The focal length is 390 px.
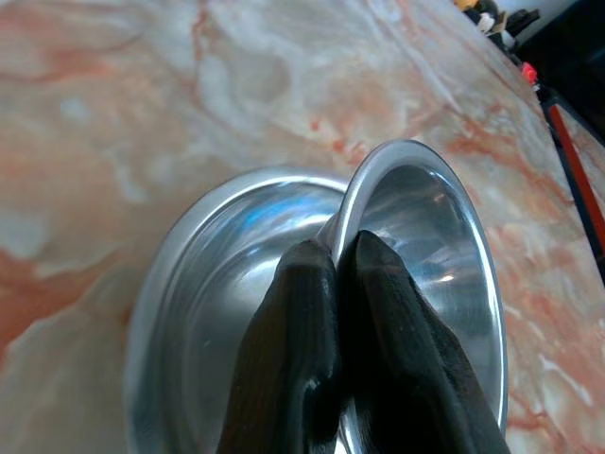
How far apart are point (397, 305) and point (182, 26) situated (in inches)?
9.56

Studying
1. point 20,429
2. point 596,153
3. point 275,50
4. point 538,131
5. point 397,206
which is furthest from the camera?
point 596,153

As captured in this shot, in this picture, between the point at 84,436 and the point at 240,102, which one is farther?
the point at 240,102

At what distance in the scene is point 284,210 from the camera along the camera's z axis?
7.47 inches

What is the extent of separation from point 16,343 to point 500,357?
18.3 centimetres

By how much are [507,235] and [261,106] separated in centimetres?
27.5

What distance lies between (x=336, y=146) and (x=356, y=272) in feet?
0.68

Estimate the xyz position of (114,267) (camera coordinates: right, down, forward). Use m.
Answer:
(-0.075, 0.015, 0.149)

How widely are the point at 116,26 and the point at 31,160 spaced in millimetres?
102

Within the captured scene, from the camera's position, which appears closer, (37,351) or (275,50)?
(37,351)

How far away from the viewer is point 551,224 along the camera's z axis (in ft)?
1.51

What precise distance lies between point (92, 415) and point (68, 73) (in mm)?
153

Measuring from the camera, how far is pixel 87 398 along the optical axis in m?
0.13

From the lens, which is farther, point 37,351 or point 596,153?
point 596,153

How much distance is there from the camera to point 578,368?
333mm

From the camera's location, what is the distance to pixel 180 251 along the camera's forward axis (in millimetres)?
159

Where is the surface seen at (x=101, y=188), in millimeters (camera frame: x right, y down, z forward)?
(-87, -18, 163)

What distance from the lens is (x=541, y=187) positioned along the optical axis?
0.51 meters

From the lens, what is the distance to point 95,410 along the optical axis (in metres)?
0.12

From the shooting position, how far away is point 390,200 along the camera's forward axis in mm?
147

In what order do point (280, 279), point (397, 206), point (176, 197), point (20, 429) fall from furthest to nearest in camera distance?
point (176, 197) > point (397, 206) > point (20, 429) > point (280, 279)

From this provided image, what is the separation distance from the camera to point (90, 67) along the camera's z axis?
7.41 inches

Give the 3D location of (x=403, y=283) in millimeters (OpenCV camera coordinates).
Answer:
(19, 10, 72)
